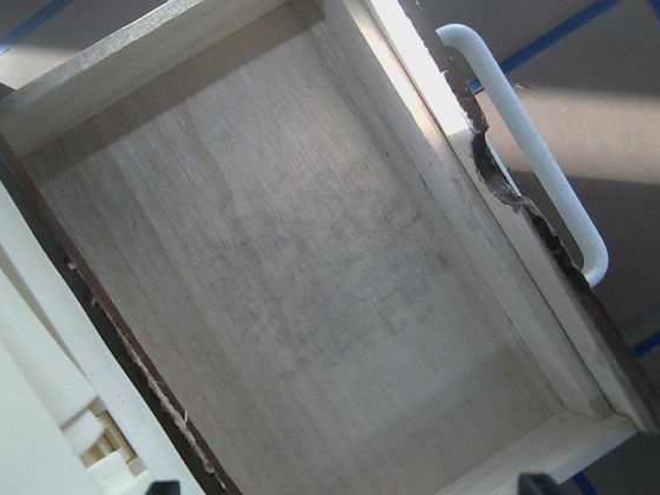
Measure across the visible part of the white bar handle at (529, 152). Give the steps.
Real span ≈ 15.7 cm
Opposite edges: (452, 24), (604, 274)
Span in the image = √((604 - 452)² + (274 - 24)²) = 293 px
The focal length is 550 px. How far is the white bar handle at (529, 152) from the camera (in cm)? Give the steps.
Distance = focal length × real span / span in the image = 550 × 15.7 / 293 = 29.5 cm
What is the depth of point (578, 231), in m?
0.302
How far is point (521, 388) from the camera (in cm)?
33.2
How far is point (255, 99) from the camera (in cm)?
32.5
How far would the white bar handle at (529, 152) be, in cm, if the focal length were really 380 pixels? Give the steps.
Distance = focal length × real span / span in the image = 380 × 15.7 / 293 = 20.4 cm
